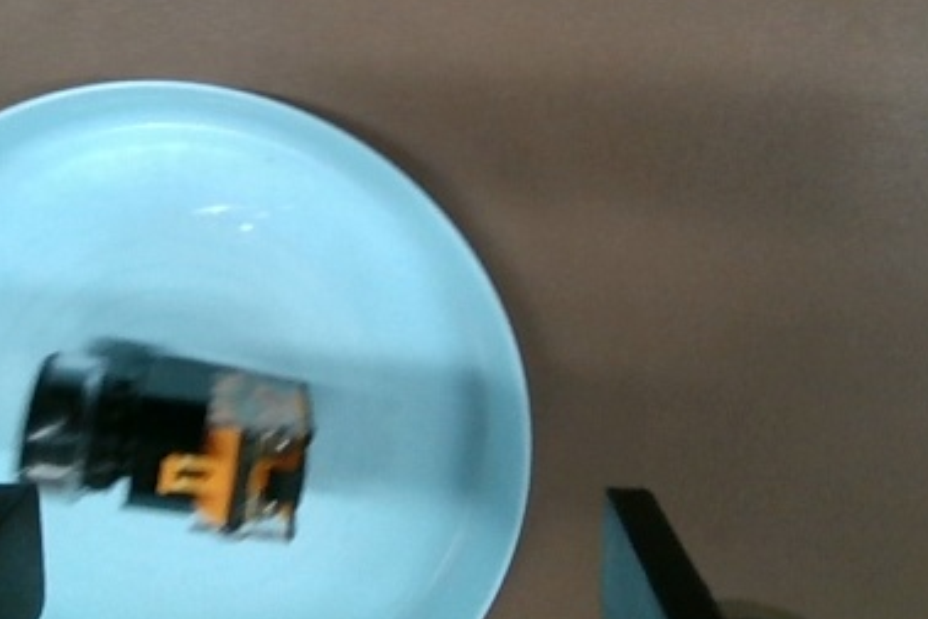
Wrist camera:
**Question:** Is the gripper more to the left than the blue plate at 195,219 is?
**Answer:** No.

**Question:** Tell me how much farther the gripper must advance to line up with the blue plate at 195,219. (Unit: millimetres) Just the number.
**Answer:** 86

